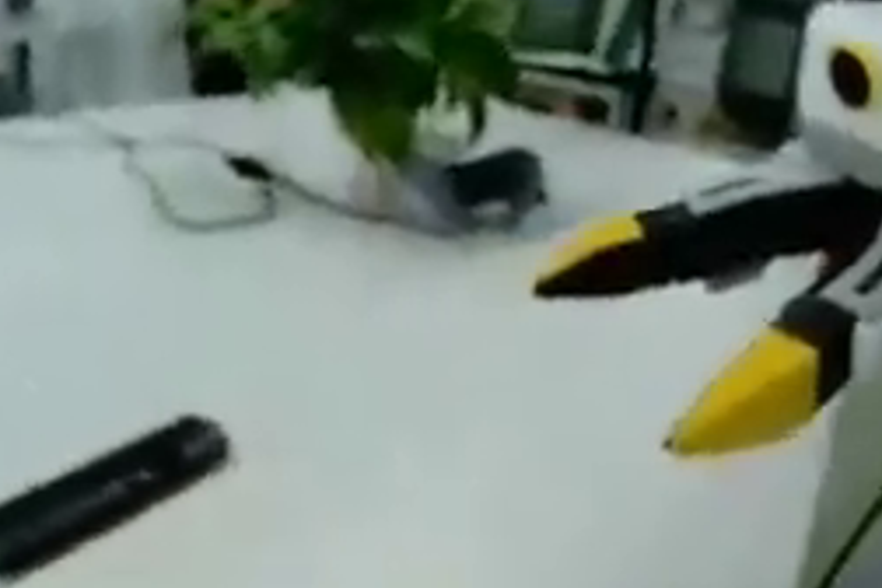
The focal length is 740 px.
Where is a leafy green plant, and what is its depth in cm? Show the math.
Position in the image: (393, 19)
Edge pixels: (197, 42), (509, 42)
Size in the image = 509 - 197 = 312 px
True size ≈ 32.9 cm
Distance from the camera = focal length × true size / size in the image = 740 × 32.9 / 312 = 78.0 cm
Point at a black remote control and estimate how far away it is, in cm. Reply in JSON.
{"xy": [26, 533], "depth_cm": 29.4}
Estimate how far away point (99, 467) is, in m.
0.34
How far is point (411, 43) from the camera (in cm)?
67.8
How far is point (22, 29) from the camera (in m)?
3.20
